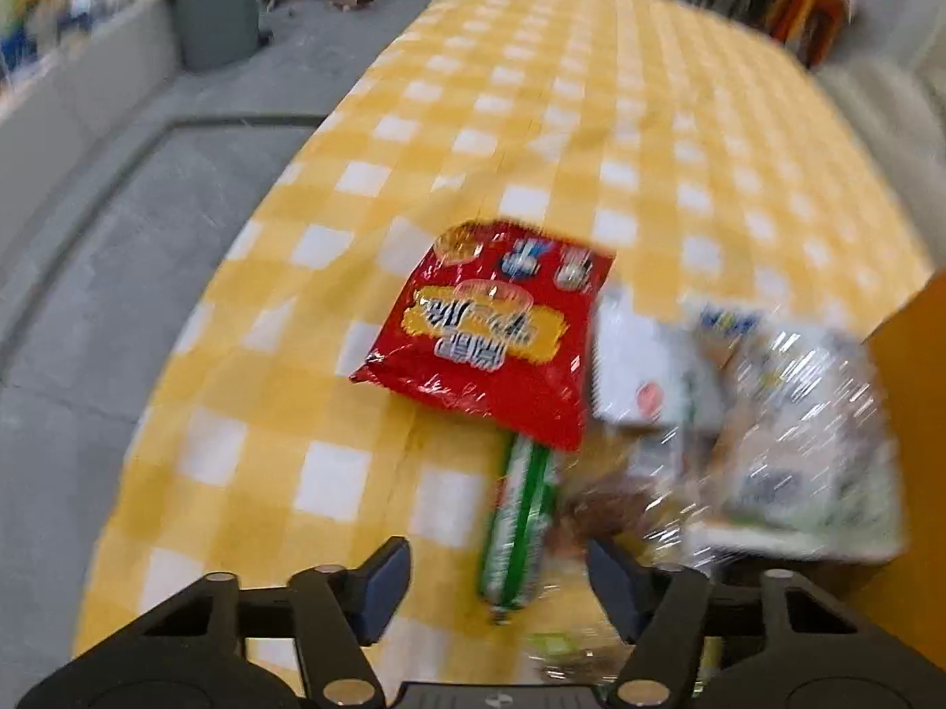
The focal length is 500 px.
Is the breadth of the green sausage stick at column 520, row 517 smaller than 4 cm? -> yep
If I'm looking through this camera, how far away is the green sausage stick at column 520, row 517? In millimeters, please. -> 177 mm
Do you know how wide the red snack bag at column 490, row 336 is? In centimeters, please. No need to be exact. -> 8 cm
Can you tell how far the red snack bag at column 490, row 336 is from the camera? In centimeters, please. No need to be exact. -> 20 cm
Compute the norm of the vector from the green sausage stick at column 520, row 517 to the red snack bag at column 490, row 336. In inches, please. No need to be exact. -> 3 in
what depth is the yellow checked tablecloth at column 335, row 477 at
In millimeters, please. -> 192 mm
